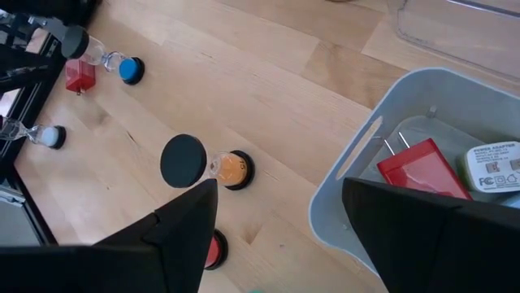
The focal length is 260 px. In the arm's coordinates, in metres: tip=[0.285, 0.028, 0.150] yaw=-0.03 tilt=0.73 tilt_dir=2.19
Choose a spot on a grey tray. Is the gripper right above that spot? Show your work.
Grey tray: at (357, 163)
Spot straight below the gripper: (338, 194)
Gap right in the picture ~ 0.012 m
Gap up in the picture ~ 0.026 m
Picture right, in the arm's axes = (cos(yaw), sin(yaw)) = (cos(-0.03), sin(-0.03)) = (1.000, -0.030)
Picture up, in the arm's axes = (-sin(yaw), cos(yaw)) = (0.030, 1.000)
Move = gap right * picture right + gap up * picture up = 0.012 * (1.000, -0.030) + 0.026 * (0.030, 1.000) = (0.013, 0.026) m
Target = tip + move = (0.285, 0.028) + (0.013, 0.026) = (0.298, 0.054) m
Distance to move = sqrt(0.013**2 + 0.026**2) = 0.029 m
Lined up (within 0.02 m)? 0.029 >= 0.02, so no
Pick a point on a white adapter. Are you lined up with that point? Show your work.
White adapter: at (496, 166)
Spot straight below the gripper: (338, 194)
Gap right in the picture ~ 0.101 m
Gap up in the picture ~ 0.018 m
Picture right, in the arm's axes = (cos(yaw), sin(yaw)) = (cos(-0.03), sin(-0.03)) = (1.000, -0.030)
Picture up, in the arm's axes = (-sin(yaw), cos(yaw)) = (0.030, 1.000)
Move = gap right * picture right + gap up * picture up = 0.101 * (1.000, -0.030) + 0.018 * (0.030, 1.000) = (0.102, 0.015) m
Target = tip + move = (0.285, 0.028) + (0.102, 0.015) = (0.387, 0.043) m
Distance to move = sqrt(0.102**2 + 0.015**2) = 0.103 m
Lined up (within 0.02 m)? 0.103 >= 0.02, so no
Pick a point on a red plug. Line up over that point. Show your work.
Red plug: at (418, 166)
Spot straight below the gripper: (338, 194)
Gap right in the picture ~ 0.057 m
Gap up in the picture ~ 0.022 m
Picture right, in the arm's axes = (cos(yaw), sin(yaw)) = (cos(-0.03), sin(-0.03)) = (1.000, -0.030)
Picture up, in the arm's axes = (-sin(yaw), cos(yaw)) = (0.030, 1.000)
Move = gap right * picture right + gap up * picture up = 0.057 * (1.000, -0.030) + 0.022 * (0.030, 1.000) = (0.058, 0.020) m
Target = tip + move = (0.285, 0.028) + (0.058, 0.020) = (0.343, 0.048) m
Distance to move = sqrt(0.058**2 + 0.020**2) = 0.061 m
Lined up before the move (within 0.02 m)? 0.061 >= 0.02, so no
